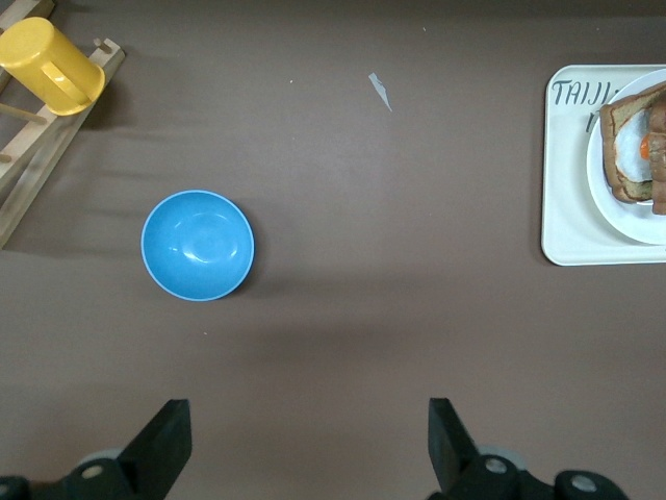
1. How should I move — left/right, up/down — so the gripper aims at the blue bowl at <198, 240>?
Left 6.7 inches, up 1.9 inches.
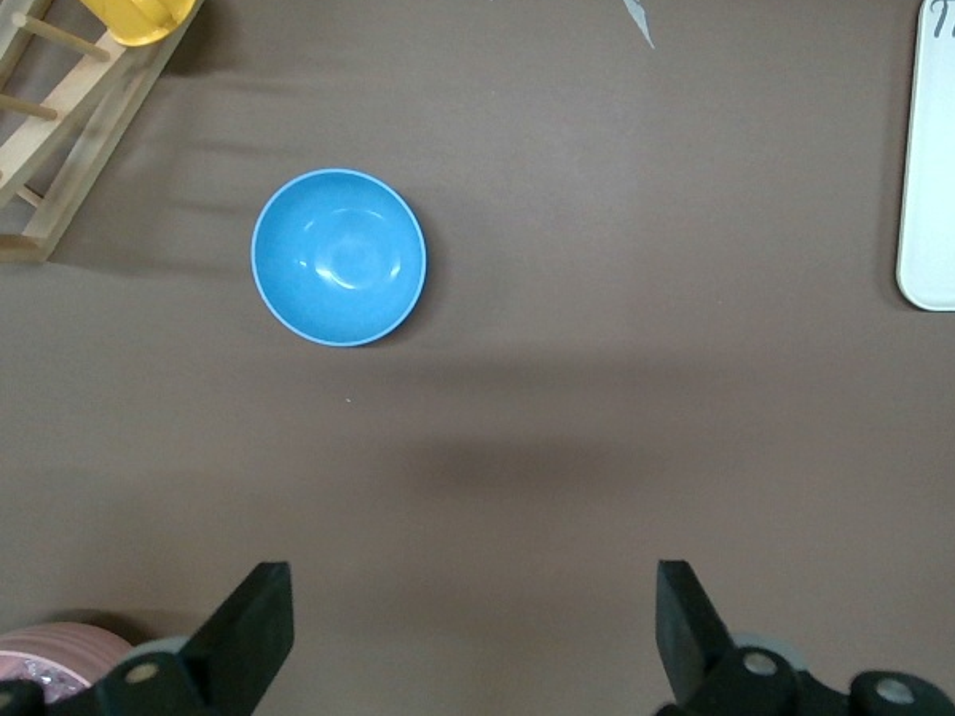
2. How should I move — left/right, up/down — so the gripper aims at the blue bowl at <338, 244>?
Left 5.3 inches, up 4.3 inches.
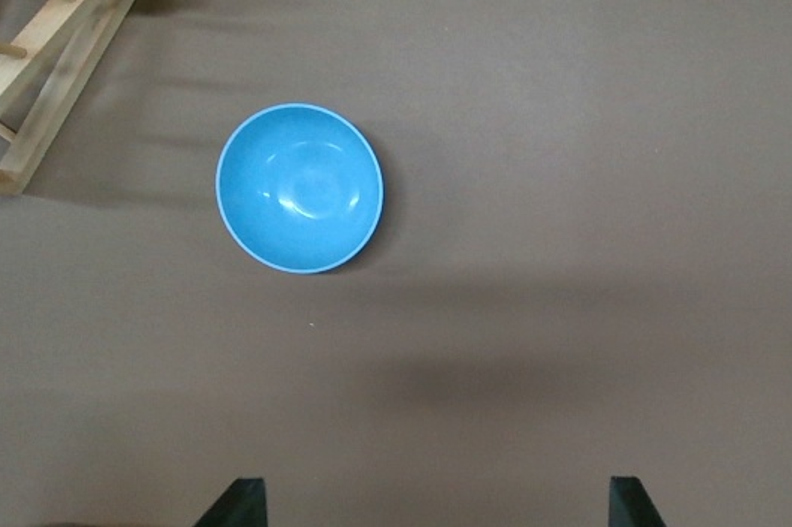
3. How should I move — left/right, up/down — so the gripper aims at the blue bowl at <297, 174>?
Left 5.7 inches, up 4.5 inches.
